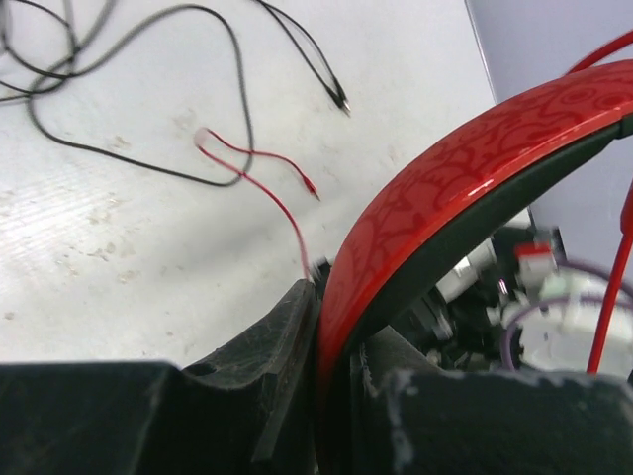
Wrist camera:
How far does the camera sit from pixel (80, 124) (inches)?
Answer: About 16.9 inches.
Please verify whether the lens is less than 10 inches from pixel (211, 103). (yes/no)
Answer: No.
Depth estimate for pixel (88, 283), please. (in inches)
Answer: About 16.9 inches.
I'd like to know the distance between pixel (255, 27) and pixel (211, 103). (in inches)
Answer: About 4.4 inches.
